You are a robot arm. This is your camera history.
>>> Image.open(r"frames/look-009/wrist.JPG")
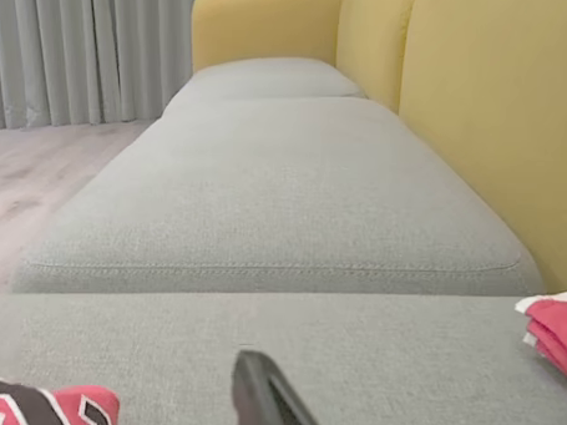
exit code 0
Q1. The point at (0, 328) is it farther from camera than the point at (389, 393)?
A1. yes

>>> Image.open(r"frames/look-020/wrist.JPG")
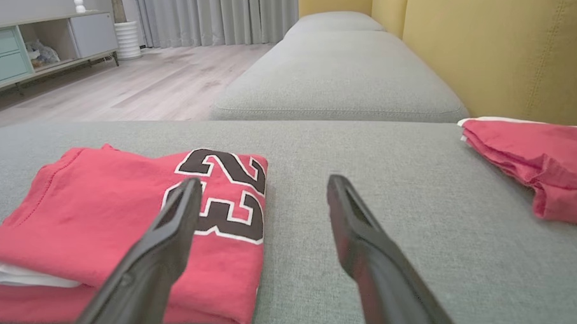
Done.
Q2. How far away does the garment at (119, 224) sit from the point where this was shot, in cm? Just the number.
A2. 21.9

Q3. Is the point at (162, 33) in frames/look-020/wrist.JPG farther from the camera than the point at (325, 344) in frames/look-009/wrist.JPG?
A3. yes

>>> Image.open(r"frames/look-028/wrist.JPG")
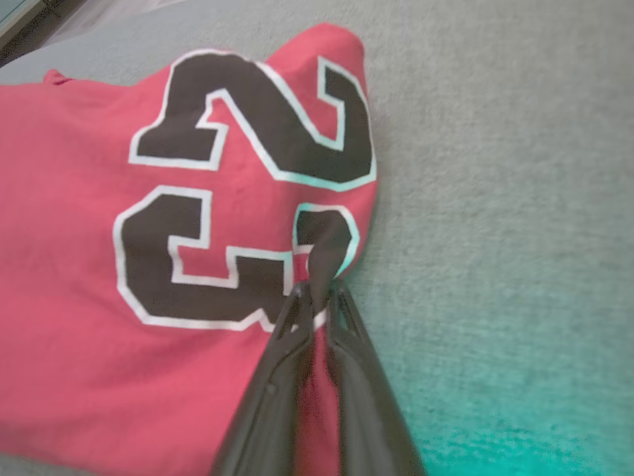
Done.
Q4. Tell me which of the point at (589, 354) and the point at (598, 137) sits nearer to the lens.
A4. point at (589, 354)

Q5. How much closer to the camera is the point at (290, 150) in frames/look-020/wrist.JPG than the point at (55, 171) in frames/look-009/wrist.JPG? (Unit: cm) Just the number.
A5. 215.7

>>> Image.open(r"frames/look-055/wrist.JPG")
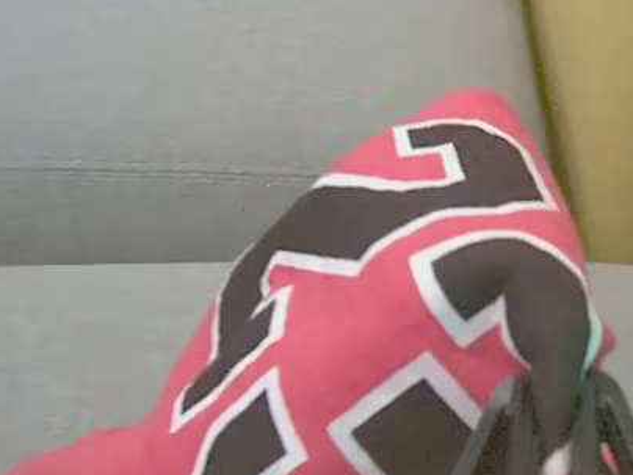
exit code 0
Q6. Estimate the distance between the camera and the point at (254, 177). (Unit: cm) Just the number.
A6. 46.2

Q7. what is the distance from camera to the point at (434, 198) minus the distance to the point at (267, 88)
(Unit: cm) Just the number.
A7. -36.6

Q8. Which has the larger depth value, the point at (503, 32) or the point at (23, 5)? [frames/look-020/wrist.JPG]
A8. point at (23, 5)

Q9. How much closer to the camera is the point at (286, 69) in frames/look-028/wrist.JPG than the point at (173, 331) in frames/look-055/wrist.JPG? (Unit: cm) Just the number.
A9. 22.0

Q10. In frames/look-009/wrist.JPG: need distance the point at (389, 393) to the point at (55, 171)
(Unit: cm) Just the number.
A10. 242.4

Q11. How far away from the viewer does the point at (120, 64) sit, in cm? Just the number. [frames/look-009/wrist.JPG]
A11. 366.1

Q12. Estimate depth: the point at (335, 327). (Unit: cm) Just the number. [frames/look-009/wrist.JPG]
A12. 40.4

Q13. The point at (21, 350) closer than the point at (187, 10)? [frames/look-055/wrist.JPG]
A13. yes

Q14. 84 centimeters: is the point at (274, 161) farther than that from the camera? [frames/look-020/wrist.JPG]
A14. no

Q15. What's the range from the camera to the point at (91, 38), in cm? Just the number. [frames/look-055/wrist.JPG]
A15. 52.6

